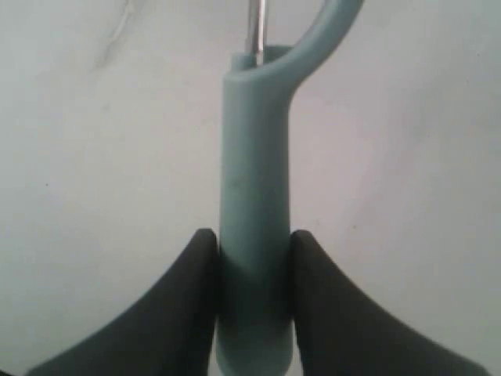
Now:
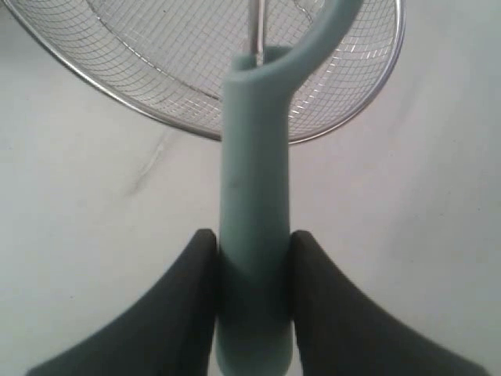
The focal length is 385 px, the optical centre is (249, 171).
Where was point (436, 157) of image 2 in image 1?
[464, 12]
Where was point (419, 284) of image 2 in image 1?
[432, 161]
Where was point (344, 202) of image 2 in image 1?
[352, 70]
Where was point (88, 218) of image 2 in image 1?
[52, 95]
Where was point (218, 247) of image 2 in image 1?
on the gripper
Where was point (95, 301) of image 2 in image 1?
[73, 188]
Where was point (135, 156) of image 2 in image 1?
[99, 18]
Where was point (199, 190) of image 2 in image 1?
[180, 60]
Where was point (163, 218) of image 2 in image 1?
[140, 95]
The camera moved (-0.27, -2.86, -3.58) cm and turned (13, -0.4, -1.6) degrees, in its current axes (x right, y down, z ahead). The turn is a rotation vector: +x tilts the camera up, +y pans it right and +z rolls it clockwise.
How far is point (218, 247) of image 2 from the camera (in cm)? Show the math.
In image 1: it moves with the camera, so can't triangulate
Depth ~ 11.3 cm
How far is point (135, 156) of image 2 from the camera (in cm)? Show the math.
In image 1: (99, 18)
Lens distortion: small
With the camera's turn undone = (99, 18) rotated by (-13, 0.4, 1.6) degrees = (114, 109)
Disparity in y = 109 - 156 = -47 px
Pixels from centre = 109 - 171 = -62 px
Depth = (focal length * move down - pixels from centre * move ahead) / disparity = (385 * (-2.86) - (-62) * (-3.58)) / (-47) = (-1101.1 - 221.96) / (-47) = -1323.06 / (-47) = 28.2 cm
